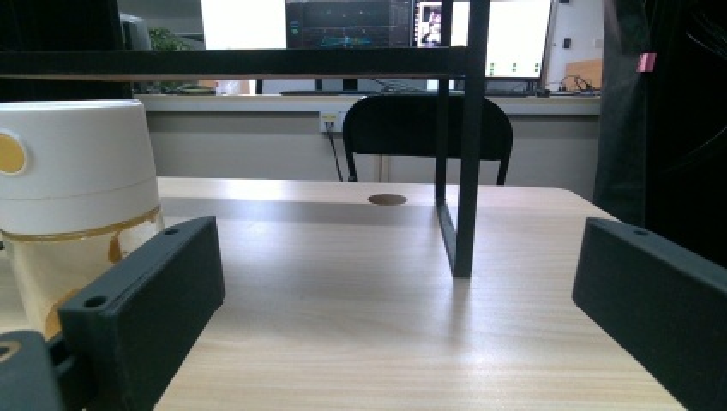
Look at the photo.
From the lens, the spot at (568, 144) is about one thousand four hundred thirty-seven millimetres away.
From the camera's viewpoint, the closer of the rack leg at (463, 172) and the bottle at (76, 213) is the bottle.
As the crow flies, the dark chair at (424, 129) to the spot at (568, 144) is eight hundred thirty-nine millimetres.
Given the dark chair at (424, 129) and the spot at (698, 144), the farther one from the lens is the spot at (698, 144).
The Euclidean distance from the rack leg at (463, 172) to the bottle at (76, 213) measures one hundred ninety-seven millimetres.
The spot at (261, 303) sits two hundred fifty millimetres from the camera.
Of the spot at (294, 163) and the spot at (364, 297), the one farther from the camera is the spot at (294, 163).
